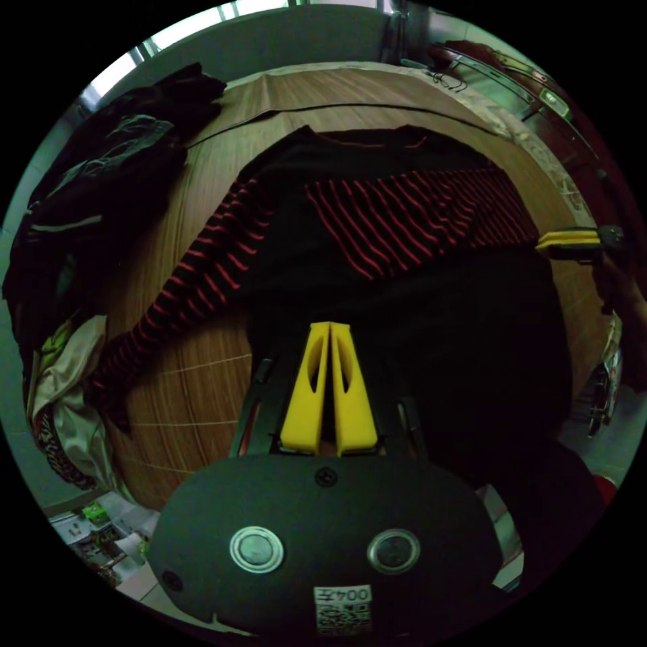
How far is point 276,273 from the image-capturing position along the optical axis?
22.2cm

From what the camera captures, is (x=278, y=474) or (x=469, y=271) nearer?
(x=278, y=474)

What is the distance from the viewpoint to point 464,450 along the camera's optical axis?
188 mm

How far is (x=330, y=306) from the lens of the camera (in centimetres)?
21.8

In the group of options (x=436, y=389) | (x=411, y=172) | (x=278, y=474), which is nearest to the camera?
(x=278, y=474)

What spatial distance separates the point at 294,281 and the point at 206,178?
32.6cm

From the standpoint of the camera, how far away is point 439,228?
0.728 ft

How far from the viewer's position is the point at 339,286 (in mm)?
221

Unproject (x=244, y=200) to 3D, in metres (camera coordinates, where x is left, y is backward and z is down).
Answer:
(0.115, -0.221, -0.185)

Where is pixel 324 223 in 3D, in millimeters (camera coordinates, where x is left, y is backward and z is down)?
(1, -229, -141)

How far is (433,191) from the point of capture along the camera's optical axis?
0.763 feet

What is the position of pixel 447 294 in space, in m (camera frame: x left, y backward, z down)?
(-0.160, -0.217, -0.046)

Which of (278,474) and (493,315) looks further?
(493,315)

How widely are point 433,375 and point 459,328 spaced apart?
73mm

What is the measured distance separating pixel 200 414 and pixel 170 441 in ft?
0.317

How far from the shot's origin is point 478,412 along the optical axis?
19.5 cm

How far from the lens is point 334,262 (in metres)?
0.224

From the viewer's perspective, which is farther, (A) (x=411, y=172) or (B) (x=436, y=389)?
(A) (x=411, y=172)

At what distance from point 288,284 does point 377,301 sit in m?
0.108

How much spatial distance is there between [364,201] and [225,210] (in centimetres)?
21.5

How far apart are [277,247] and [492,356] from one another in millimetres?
331

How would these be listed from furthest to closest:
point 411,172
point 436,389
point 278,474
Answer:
point 411,172 → point 436,389 → point 278,474

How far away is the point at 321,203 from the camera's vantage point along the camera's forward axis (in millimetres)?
233
